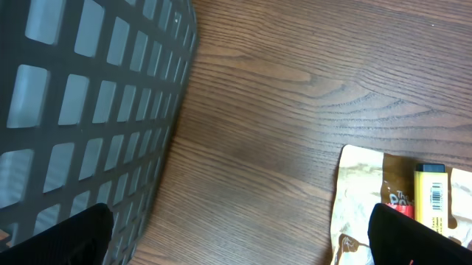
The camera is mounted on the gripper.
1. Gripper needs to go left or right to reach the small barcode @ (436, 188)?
Right.
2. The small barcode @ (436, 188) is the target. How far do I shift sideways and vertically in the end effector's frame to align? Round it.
Right by 19 centimetres, down by 7 centimetres.
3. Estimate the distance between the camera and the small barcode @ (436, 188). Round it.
22 centimetres.
